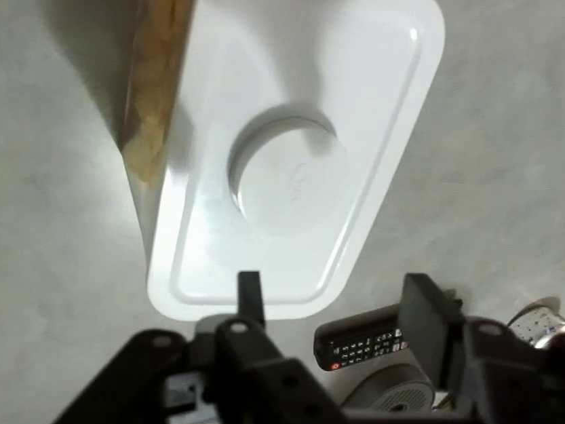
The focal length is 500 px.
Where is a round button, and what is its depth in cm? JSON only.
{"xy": [287, 171], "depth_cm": 20.5}
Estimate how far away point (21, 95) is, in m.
0.31
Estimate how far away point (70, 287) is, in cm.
40.2
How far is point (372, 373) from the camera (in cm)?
61.4
